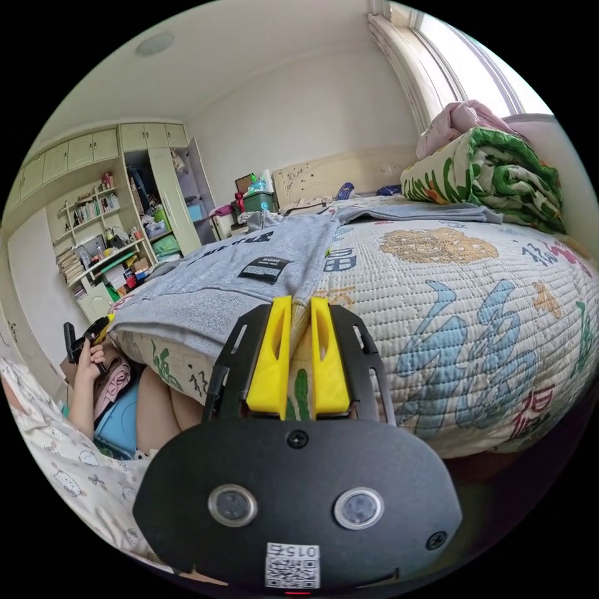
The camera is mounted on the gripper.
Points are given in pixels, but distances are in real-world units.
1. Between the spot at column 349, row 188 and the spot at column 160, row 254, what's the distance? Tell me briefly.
Close to 3.06 m.
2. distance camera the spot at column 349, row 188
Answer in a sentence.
I'd estimate 2.08 m.
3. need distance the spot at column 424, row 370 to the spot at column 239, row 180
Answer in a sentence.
I'd say 3.39 m.
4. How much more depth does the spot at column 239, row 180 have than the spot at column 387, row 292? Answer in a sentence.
Depth difference is 2.30 m.
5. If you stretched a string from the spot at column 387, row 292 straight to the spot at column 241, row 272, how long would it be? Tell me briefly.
Around 0.23 m.
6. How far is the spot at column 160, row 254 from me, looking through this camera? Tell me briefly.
Depth: 2.28 m.
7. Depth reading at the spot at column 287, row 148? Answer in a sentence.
I'd estimate 2.09 m.
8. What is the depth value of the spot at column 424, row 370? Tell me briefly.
Close to 0.13 m.
